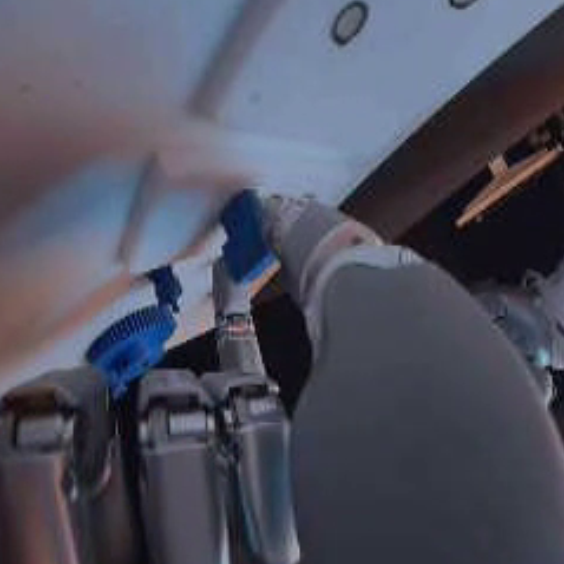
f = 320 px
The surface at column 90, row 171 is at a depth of 8.0 centimeters.
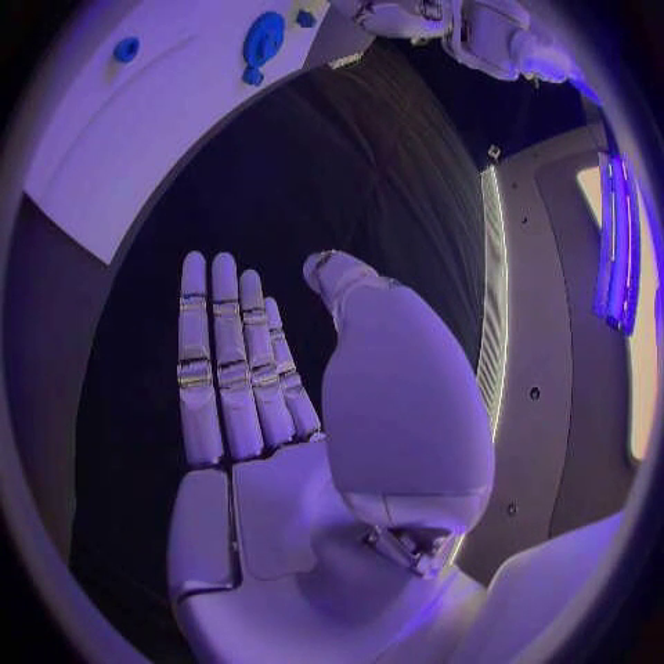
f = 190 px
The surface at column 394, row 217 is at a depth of 80.9 centimeters.
